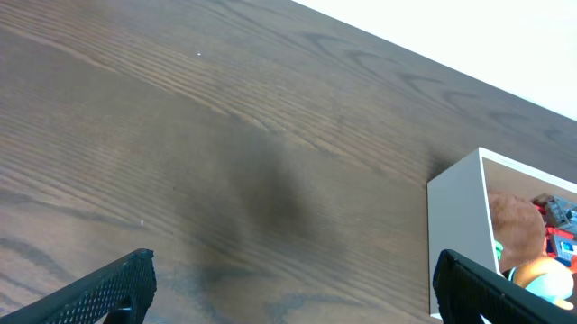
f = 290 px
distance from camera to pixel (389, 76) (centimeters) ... 55
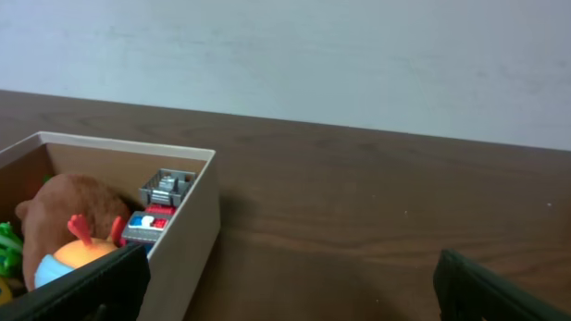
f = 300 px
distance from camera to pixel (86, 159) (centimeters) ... 30
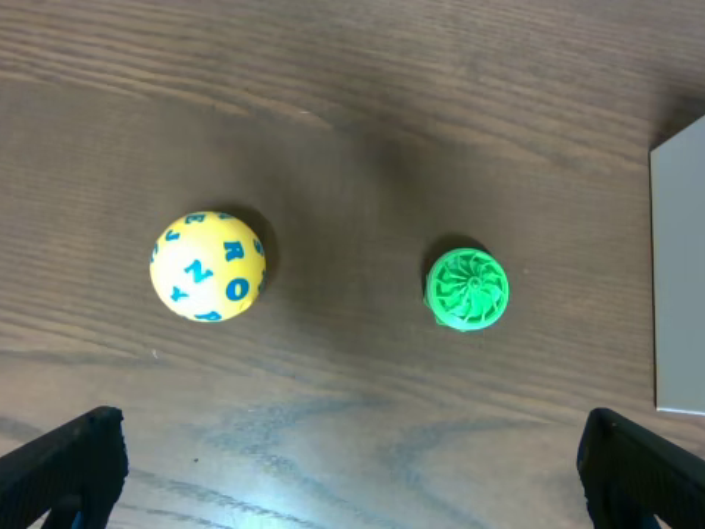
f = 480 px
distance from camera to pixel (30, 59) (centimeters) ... 34
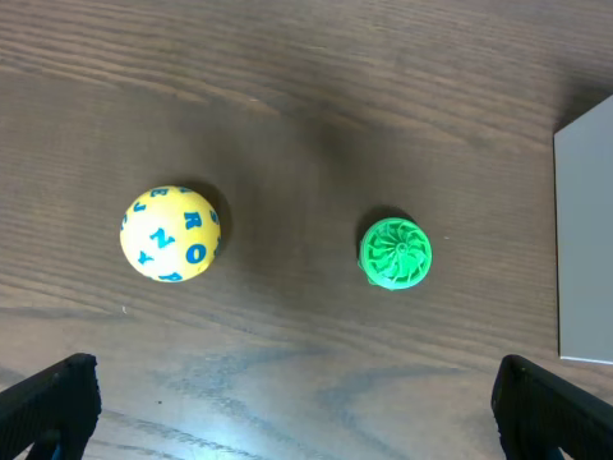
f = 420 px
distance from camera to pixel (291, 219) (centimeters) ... 33
